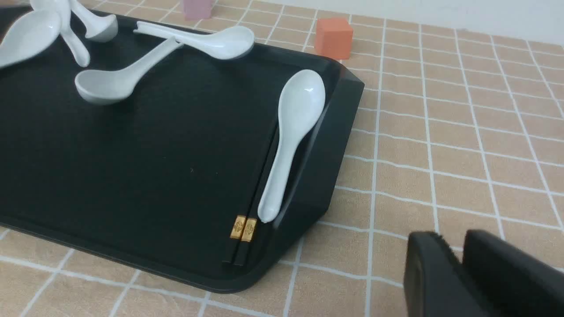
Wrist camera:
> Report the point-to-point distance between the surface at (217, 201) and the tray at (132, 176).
About 7.1 cm
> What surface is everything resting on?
A beige tiled surface
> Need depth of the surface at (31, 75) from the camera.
About 38.8 cm
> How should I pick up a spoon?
Grip it across the handle
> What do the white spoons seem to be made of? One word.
Plastic
